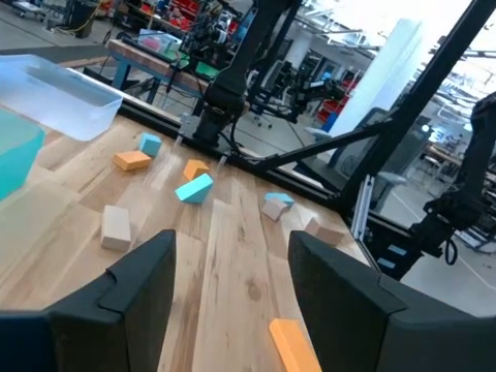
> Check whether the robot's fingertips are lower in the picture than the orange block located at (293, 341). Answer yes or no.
No.
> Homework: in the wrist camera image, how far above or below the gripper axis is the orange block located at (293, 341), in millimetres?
Down by 205 mm.
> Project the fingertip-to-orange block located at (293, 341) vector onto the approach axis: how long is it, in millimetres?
168 mm.
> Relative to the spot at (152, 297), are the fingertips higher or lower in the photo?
Higher.
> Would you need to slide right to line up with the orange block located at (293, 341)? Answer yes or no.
Yes.
